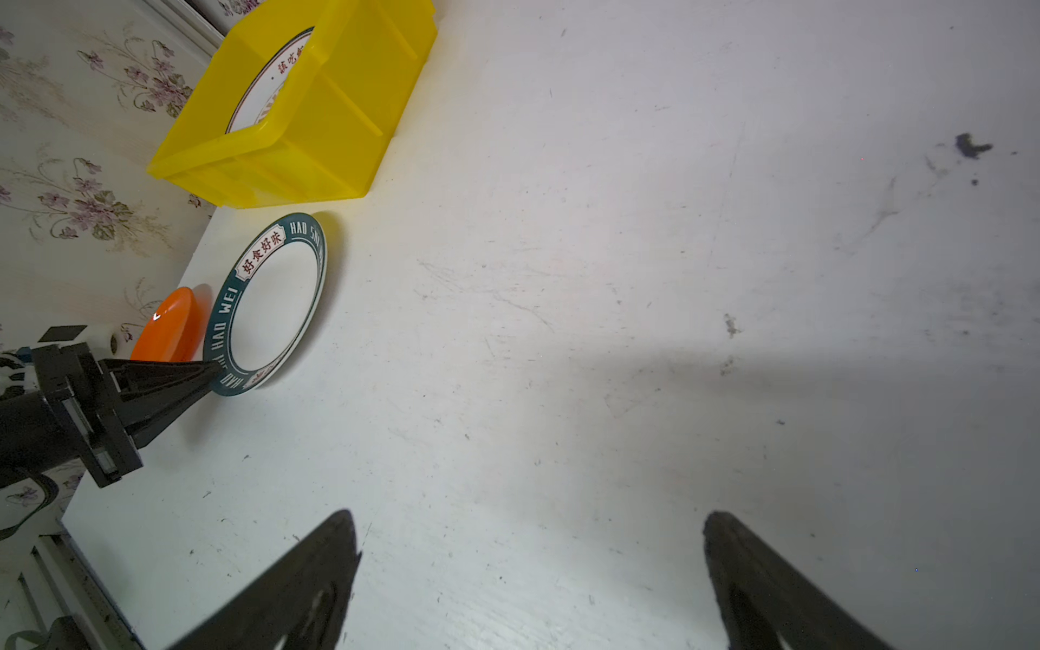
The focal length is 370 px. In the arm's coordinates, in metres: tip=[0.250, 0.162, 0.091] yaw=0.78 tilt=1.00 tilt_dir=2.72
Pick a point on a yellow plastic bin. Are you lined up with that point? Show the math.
Yellow plastic bin: pixel (279, 134)
Spot straight below the gripper: (615, 517)
Offset right in the picture ≈ -0.216 m
Offset up in the picture ≈ 0.256 m
Picture right, in the arm's axes = (cos(yaw), sin(yaw)) = (cos(0.78), sin(0.78)) = (0.711, 0.703)
Picture up, in the arm's axes = (-sin(yaw), cos(yaw)) = (-0.703, 0.711)
Move = offset right * picture right + offset up * picture up = -0.216 * (0.711, 0.703) + 0.256 * (-0.703, 0.711) = (-0.334, 0.030) m
New position = tip + move = (0.250, 0.162) + (-0.334, 0.030) = (-0.084, 0.192) m
Length of the move = sqrt((-0.334)^2 + 0.030^2) = 0.335 m
Lined up (within 0.02 m)? 0.335 >= 0.02, so no
